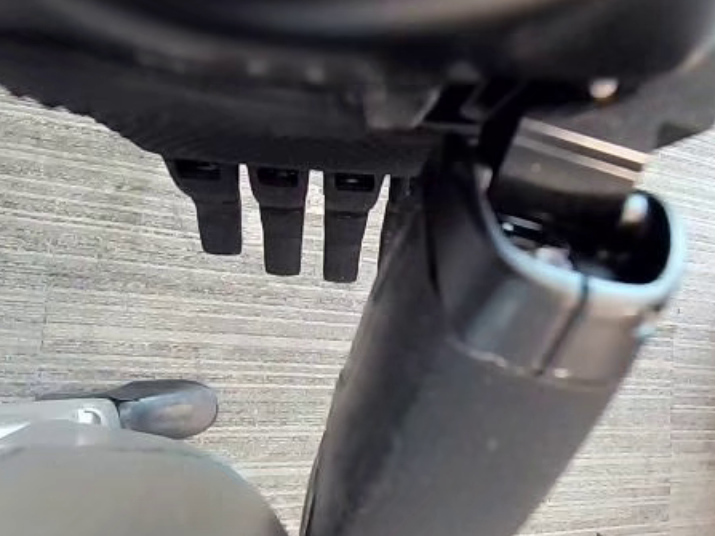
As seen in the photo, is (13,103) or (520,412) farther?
(13,103)

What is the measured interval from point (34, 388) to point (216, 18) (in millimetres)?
628

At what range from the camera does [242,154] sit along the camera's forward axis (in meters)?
0.089

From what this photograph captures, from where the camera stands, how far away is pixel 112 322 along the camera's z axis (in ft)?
1.890

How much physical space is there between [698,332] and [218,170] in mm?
1021

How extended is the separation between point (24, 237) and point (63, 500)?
0.541 m

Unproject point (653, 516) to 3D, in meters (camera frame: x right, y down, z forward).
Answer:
(0.501, 0.420, 0.812)

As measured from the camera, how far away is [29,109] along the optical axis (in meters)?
0.576

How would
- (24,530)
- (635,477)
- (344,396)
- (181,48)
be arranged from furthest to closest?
(635,477), (24,530), (344,396), (181,48)

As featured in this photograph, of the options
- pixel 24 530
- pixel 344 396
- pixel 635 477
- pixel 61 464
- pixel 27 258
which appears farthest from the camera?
pixel 635 477

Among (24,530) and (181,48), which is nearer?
(181,48)

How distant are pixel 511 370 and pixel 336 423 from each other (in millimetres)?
33

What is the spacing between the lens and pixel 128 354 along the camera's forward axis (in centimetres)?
57.8

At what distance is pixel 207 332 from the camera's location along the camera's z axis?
0.609 metres

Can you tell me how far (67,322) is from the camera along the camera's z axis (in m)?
0.562

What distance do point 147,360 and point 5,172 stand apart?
0.268 m

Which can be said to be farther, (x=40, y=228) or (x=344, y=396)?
(x=40, y=228)

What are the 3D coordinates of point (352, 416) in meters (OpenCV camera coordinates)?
(-0.001, 0.022, 0.070)

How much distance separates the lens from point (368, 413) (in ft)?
0.216

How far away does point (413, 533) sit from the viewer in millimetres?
71

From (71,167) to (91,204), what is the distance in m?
0.048

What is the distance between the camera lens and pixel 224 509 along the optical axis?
0.402 feet

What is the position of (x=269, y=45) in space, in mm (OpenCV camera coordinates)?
(-9, -21, 48)
